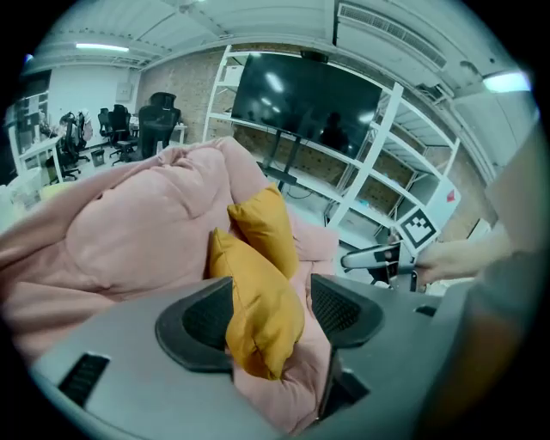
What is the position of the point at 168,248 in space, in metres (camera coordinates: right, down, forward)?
(-0.108, 0.035, 0.110)

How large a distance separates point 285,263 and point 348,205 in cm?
124.8

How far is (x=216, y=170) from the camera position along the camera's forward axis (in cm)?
25.2

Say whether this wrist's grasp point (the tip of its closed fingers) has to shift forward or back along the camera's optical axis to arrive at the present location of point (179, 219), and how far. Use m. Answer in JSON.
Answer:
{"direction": "forward", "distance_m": 0.026}

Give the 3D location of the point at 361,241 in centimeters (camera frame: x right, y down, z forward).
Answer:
(128.2, 37.3, 163.6)

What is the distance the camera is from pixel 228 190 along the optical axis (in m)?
0.338

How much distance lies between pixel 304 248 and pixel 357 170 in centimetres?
172.3

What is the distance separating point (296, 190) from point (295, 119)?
117.6 cm

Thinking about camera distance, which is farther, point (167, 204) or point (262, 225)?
point (262, 225)

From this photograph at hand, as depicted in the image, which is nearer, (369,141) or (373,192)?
(369,141)

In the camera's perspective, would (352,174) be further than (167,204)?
Yes

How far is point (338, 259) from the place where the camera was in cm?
140.1

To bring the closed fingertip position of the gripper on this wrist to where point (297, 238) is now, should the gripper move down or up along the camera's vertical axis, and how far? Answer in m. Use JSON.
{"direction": "down", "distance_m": 0.049}

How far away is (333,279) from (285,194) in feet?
6.520

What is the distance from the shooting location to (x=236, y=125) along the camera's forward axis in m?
1.906

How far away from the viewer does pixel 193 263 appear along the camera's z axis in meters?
0.148

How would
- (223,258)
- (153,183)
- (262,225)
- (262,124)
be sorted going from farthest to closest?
1. (262,124)
2. (262,225)
3. (223,258)
4. (153,183)

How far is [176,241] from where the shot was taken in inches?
4.90

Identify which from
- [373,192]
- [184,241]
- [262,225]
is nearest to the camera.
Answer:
[184,241]

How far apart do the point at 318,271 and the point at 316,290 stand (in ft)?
1.901

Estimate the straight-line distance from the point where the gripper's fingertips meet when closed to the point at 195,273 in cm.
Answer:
12.0

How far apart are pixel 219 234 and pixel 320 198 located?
2.014 m

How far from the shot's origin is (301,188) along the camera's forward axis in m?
2.010

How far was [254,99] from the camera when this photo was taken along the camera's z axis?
954 mm

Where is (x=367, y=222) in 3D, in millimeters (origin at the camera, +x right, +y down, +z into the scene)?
(1589, 116, 1884)

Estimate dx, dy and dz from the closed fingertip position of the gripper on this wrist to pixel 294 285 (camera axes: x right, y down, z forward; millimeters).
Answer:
(89, 258, 415)

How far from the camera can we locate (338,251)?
1.533 m
